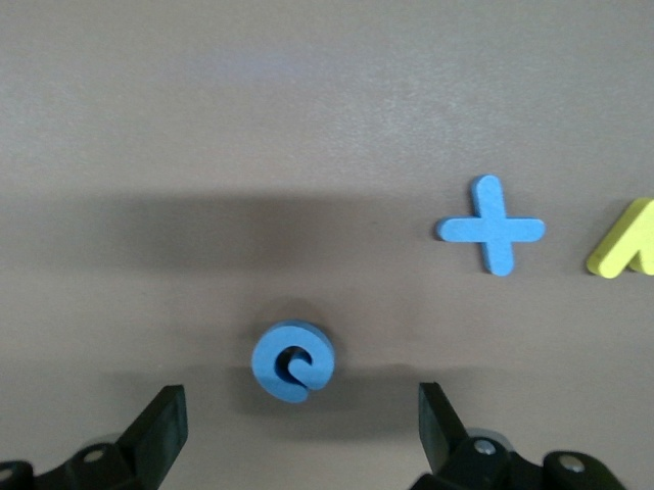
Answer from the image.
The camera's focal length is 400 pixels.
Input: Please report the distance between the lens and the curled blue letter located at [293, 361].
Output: approx. 0.149 m
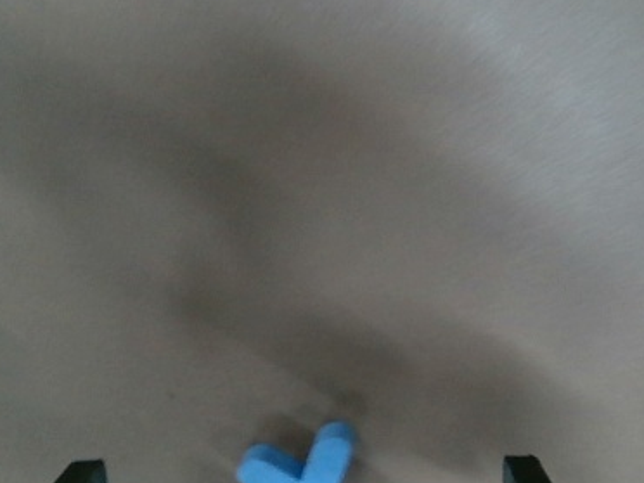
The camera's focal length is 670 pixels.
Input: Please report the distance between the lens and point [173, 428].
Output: approx. 0.176 m
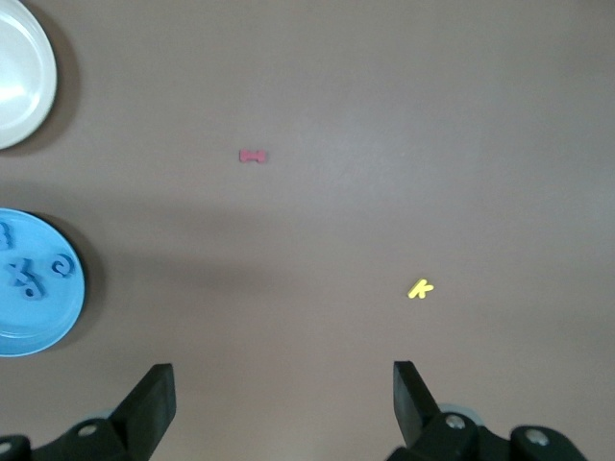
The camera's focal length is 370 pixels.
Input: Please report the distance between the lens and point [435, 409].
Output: approx. 0.115 m
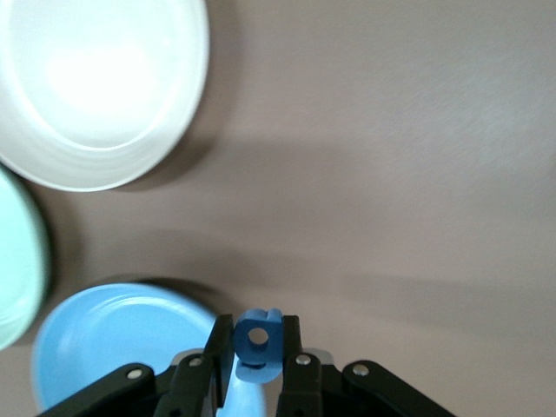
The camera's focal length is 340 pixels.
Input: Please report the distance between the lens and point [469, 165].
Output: approx. 0.214 m
